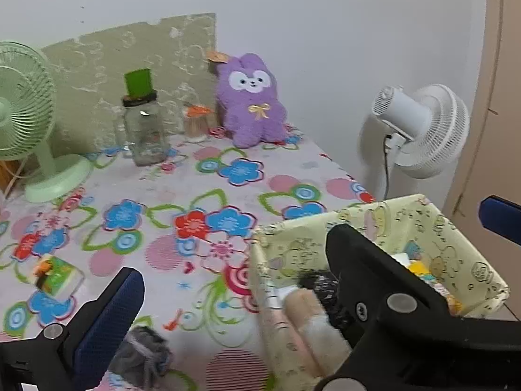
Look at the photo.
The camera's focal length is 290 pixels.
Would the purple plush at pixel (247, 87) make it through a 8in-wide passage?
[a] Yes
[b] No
[a] Yes
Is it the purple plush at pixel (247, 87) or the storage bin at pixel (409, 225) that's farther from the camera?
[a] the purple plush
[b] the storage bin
[a] the purple plush
